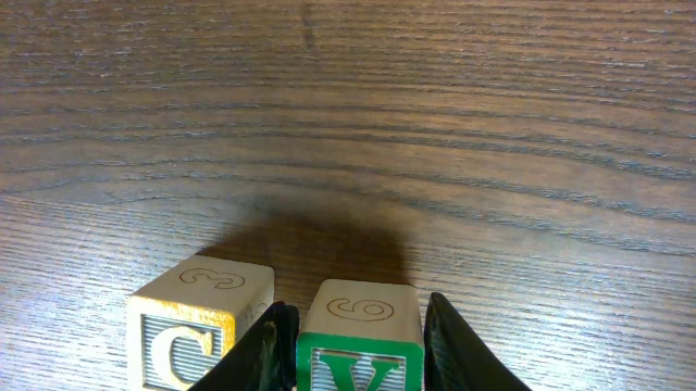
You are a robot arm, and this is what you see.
Q1. How far laterally do the gripper fingers have to travel to be aligned with the green-faced cube at (361, 335) (mm)?
A1. My estimate is 4 mm to the right.

Q2. lateral delta fingertips to the yellow cube at (194, 310)
Give it in mm.
A2. Probably 38 mm to the left.

Q3. Looking at the wrist camera feed, what's the up/down separation between the yellow cube at (194, 310) and the gripper's pointing line (mm)?
A3. 8 mm up relative to the gripper axis.

